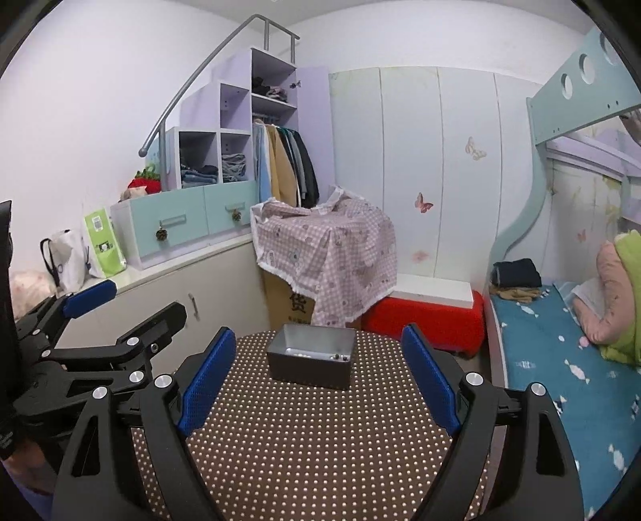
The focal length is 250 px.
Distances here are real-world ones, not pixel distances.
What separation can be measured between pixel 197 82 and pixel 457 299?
7.095 ft

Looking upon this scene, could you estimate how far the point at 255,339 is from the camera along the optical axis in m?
0.533

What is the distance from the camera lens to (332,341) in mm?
459

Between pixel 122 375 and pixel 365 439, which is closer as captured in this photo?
pixel 122 375

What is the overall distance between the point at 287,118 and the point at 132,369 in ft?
6.335

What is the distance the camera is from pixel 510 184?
1.119 metres

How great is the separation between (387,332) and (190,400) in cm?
154.9

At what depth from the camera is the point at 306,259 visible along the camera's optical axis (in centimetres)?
108.2

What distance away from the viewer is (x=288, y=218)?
4.202 feet

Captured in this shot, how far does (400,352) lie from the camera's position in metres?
0.463

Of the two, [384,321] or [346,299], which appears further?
[384,321]

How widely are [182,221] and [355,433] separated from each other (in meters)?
1.030

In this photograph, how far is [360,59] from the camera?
128.4 cm

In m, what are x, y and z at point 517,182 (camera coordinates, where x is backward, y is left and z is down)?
(-1.090, -1.247, -0.520)

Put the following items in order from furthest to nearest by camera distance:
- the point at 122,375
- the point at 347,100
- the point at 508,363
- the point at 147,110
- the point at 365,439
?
the point at 347,100 > the point at 147,110 > the point at 508,363 > the point at 365,439 > the point at 122,375

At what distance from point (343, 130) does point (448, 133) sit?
0.725m

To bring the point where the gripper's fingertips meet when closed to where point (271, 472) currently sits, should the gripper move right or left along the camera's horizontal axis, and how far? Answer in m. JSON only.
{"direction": "left", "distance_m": 0.060}

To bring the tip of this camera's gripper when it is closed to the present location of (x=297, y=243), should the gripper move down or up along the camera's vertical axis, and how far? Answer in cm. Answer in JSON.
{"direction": "up", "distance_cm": 14.0}

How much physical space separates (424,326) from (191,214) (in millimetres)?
1393

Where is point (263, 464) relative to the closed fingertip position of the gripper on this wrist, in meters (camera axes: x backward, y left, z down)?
(-0.118, 0.071, 0.228)

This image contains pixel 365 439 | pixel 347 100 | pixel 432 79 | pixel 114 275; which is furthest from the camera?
pixel 347 100

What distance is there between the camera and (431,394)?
0.274ft

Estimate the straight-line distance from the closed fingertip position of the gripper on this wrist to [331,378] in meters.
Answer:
0.288

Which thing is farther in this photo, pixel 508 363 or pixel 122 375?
pixel 508 363

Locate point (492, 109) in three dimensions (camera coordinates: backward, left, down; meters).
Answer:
(-1.006, -1.101, -0.982)

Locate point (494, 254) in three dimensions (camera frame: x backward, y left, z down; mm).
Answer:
(-1291, -1145, -81)

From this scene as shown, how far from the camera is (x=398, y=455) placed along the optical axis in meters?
0.248
